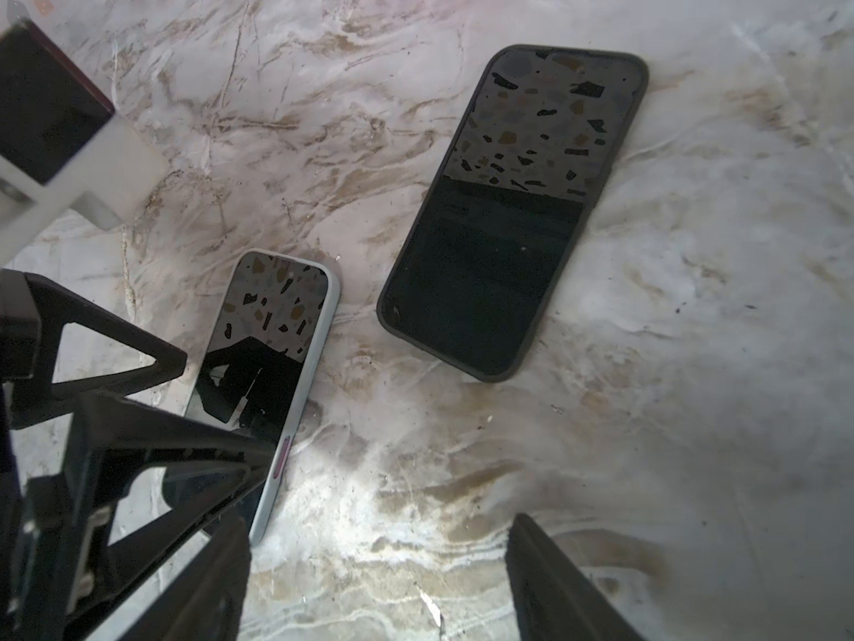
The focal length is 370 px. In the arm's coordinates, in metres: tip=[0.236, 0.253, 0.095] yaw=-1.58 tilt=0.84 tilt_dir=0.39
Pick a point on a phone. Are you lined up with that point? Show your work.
Phone: at (522, 174)
Spot straight below the gripper: (445, 495)
Gap right in the image ≈ 0.047 m
Gap up in the image ≈ 0.131 m
Image right, in the arm's axes = (cos(yaw), sin(yaw)) = (cos(-1.58), sin(-1.58)) = (-0.009, -1.000)
Image up, in the arm's axes = (-sin(yaw), cos(yaw)) = (1.000, -0.009)
Move = gap right * image right + gap up * image up = 0.047 * (-0.009, -1.000) + 0.131 * (1.000, -0.009) = (0.131, -0.048) m
Target = tip + move = (0.236, 0.253) + (0.131, -0.048) = (0.367, 0.205) m
Length of the move = sqrt(0.131^2 + (-0.048)^2) = 0.140 m
Lined up (within 0.02 m)? 0.140 >= 0.02, so no
